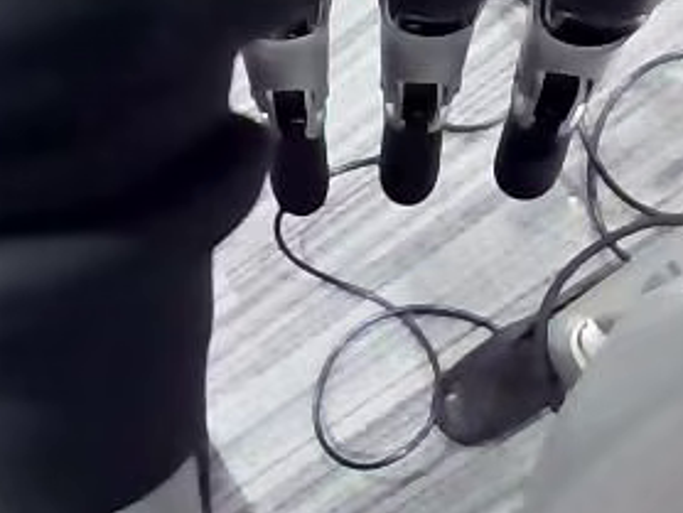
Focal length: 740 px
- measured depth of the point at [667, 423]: 13.3 cm.
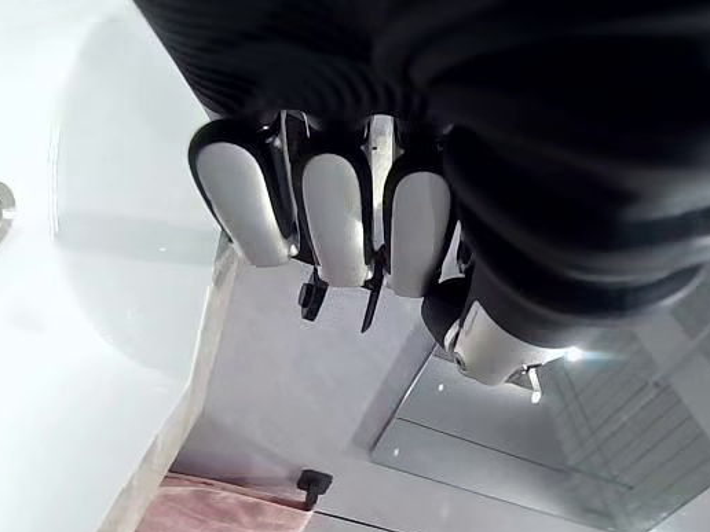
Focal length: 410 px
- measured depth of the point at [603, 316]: 6.1 cm.
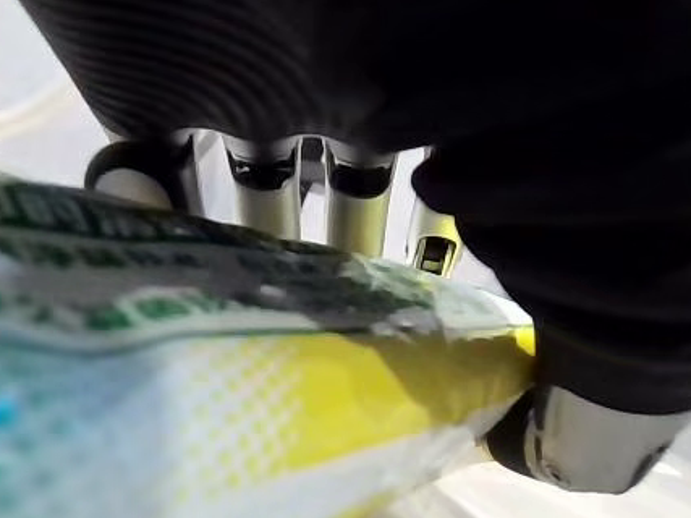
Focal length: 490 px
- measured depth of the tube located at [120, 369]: 4.8 cm.
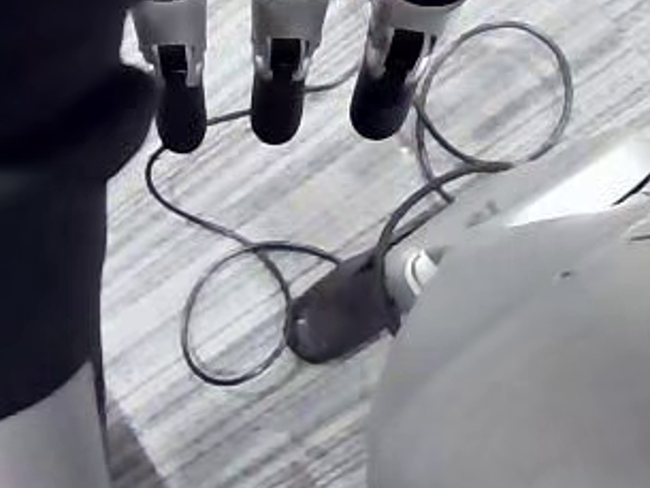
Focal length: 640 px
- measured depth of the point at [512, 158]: 55.6 cm.
